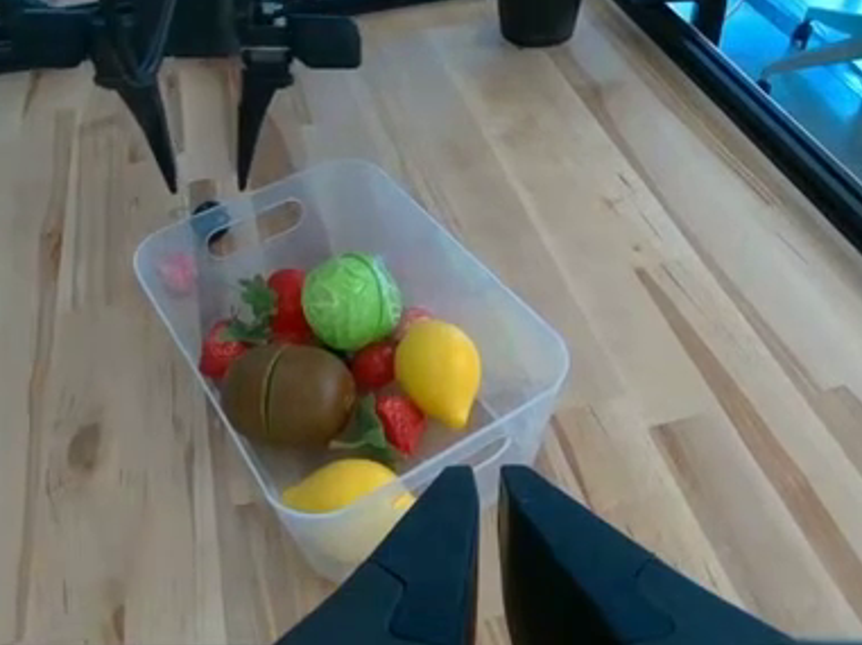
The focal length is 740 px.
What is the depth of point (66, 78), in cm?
64.7
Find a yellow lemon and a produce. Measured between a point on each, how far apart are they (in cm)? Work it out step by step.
Yellow lemon: at (437, 356), depth ≈ 32.9 cm
Produce: at (286, 383), depth ≈ 35.3 cm
Offset in the image plane ≈ 7.3 cm
Depth offset = 35.3 − 32.9 = 2.4 cm
Straight-line distance = √(offset in the image plane² + depth offset²) = √(7.3² + 2.4²) = 7.7 cm
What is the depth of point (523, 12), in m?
0.627
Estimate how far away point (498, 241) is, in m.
0.484
